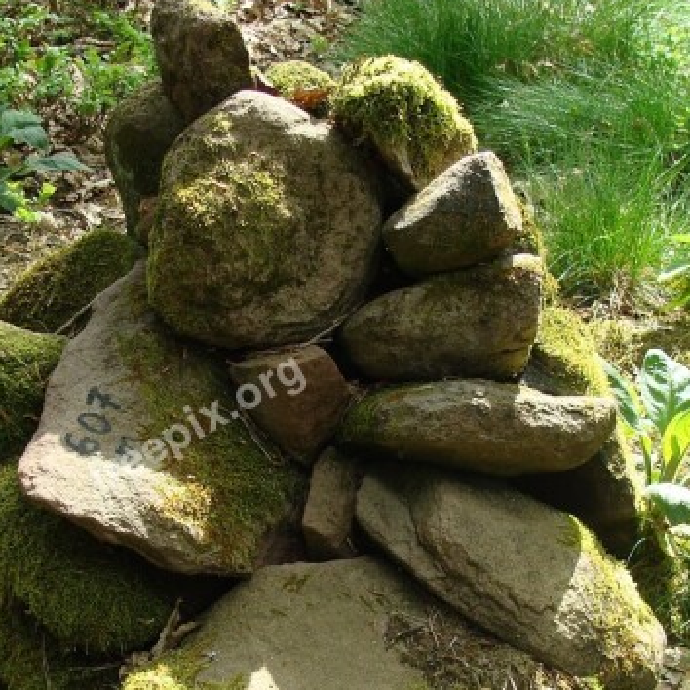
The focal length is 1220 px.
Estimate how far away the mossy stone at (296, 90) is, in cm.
340.4
